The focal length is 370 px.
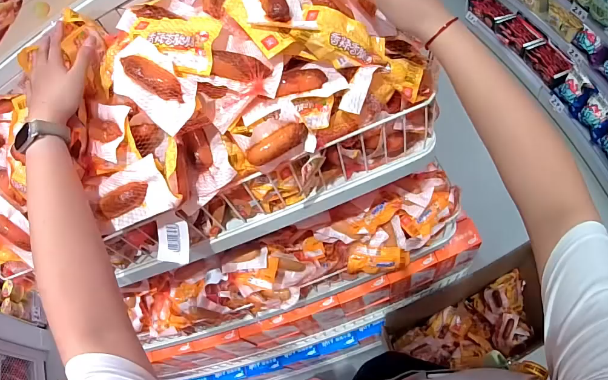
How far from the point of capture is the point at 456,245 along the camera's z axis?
845 mm

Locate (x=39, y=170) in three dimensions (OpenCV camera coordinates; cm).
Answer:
(-26.3, -1.9, 30.6)

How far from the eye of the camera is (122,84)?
344 millimetres

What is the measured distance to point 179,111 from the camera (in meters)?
0.344

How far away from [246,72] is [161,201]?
0.538ft

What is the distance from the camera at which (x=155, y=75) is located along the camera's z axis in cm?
32.9

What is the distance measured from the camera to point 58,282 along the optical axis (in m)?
0.287

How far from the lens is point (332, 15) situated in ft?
1.172

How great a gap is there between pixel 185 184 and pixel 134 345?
0.180 m

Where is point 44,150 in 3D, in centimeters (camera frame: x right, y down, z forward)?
(-26.3, -4.1, 31.3)

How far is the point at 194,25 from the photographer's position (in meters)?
0.346

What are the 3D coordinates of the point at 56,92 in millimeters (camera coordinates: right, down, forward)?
(-268, -109, 335)

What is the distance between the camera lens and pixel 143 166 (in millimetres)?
374

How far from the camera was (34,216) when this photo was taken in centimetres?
29.9
